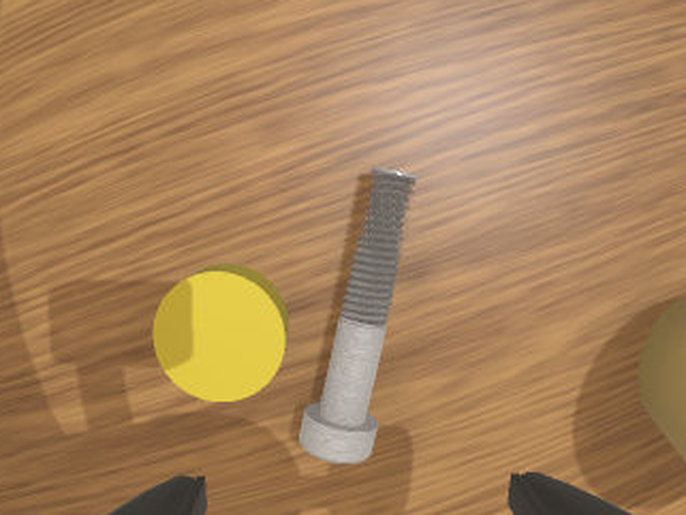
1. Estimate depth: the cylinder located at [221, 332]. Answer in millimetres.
181 millimetres
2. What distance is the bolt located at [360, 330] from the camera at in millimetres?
184 millimetres
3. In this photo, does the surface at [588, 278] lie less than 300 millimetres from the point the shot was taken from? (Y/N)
Y
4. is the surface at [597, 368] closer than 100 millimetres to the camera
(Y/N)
N
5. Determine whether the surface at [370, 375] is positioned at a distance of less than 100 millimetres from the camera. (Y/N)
N
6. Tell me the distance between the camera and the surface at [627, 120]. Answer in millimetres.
201 millimetres
